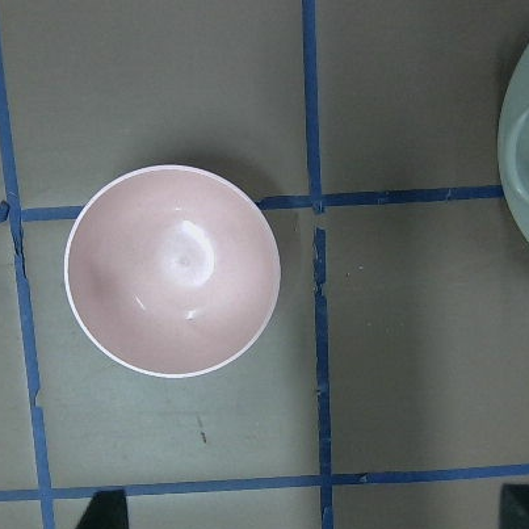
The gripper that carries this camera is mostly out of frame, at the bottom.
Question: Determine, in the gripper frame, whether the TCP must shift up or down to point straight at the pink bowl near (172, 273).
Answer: Up.

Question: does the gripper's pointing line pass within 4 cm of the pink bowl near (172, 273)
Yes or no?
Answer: No.

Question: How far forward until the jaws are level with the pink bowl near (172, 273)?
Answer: ~326 mm.

